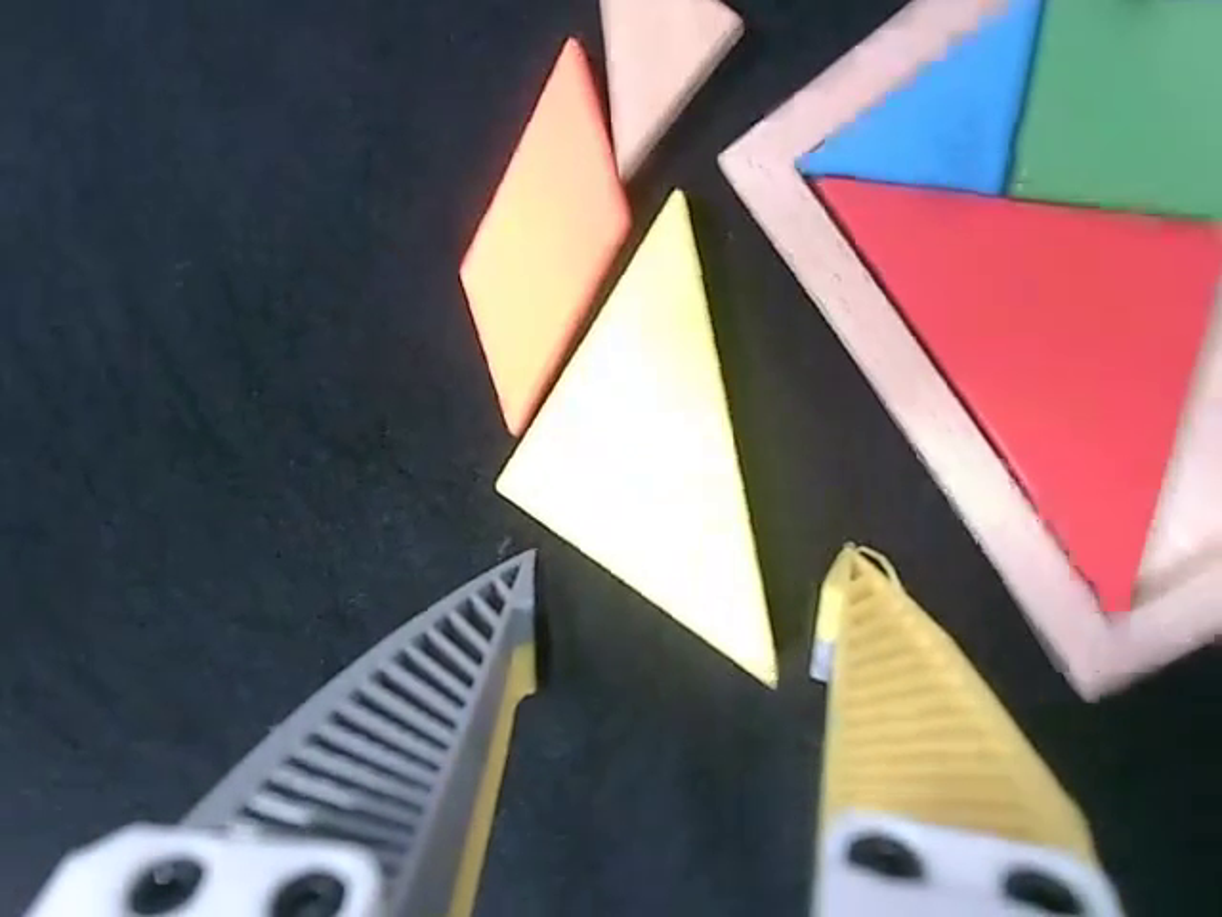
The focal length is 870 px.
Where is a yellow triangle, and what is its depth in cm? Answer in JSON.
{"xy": [640, 449], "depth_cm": 16.6}
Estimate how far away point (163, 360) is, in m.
0.191
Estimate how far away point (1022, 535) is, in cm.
16.0
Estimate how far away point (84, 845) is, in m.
0.214
